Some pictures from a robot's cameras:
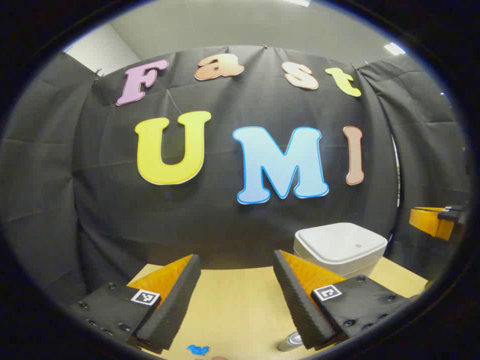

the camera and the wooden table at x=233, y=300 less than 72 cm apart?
yes
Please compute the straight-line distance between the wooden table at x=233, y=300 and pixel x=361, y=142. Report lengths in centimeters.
93.0
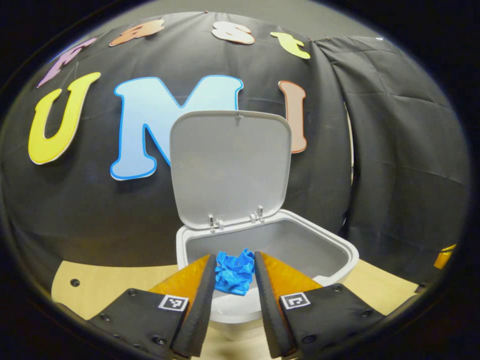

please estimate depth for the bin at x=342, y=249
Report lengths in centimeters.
18.8
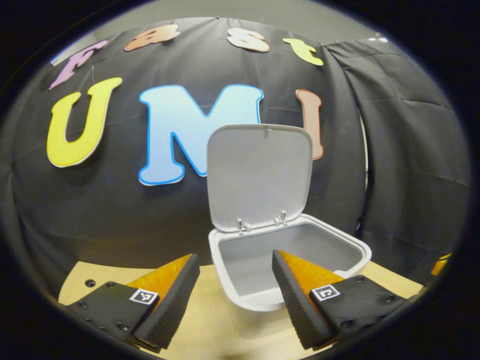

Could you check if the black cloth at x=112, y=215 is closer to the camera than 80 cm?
yes
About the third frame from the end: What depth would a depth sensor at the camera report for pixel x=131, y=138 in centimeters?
58.1
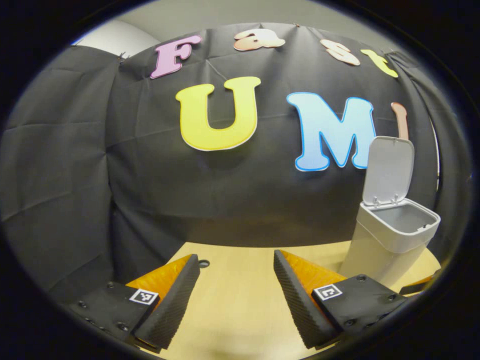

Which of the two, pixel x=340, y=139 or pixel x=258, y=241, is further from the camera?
pixel x=258, y=241
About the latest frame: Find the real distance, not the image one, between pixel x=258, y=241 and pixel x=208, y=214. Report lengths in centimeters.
23.9
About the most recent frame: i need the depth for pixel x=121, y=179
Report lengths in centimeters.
66.3
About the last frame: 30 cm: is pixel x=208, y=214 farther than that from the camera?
yes
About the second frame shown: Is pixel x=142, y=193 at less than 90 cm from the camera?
yes
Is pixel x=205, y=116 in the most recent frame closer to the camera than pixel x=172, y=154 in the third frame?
no
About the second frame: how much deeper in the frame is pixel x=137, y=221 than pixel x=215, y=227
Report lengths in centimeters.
10.6
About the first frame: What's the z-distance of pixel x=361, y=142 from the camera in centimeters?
58.4
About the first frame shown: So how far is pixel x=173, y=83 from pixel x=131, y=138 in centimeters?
37.4
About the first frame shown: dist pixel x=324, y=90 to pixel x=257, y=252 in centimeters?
90.4
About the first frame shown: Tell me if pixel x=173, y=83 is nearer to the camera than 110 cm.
yes
